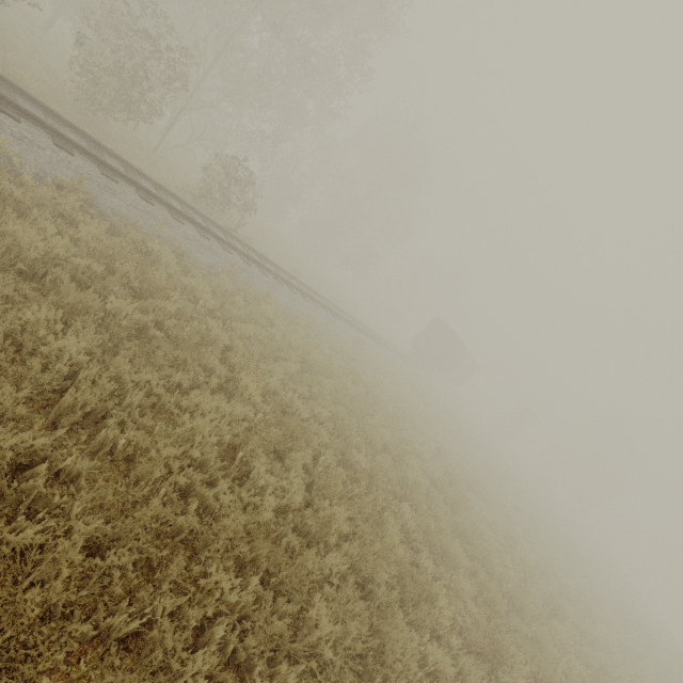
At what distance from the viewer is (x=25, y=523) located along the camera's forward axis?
274cm

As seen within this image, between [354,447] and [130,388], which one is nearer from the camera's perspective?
[130,388]

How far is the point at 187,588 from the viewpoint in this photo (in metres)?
3.48

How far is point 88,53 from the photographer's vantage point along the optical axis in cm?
1189

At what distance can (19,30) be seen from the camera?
1525cm

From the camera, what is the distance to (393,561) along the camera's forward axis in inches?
237

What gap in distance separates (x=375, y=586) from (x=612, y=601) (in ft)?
70.6

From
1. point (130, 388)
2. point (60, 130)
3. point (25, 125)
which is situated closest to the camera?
point (130, 388)

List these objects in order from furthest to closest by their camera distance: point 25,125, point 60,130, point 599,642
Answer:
point 599,642 > point 60,130 > point 25,125

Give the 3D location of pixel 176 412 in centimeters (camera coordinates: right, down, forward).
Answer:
(-234, 101, 484)

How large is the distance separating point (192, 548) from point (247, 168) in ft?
50.6

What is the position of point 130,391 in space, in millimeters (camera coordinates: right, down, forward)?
(-2797, 658, 4531)

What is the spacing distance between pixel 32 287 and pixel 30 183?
2873 mm

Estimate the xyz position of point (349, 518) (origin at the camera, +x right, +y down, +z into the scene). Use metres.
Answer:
(0.15, 3.29, 6.36)

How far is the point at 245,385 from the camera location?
6805mm

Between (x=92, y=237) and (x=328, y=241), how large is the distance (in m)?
33.4

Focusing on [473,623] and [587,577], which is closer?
[473,623]

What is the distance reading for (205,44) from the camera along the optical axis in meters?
15.1

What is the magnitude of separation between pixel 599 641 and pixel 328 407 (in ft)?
40.3

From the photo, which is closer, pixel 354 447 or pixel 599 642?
pixel 354 447
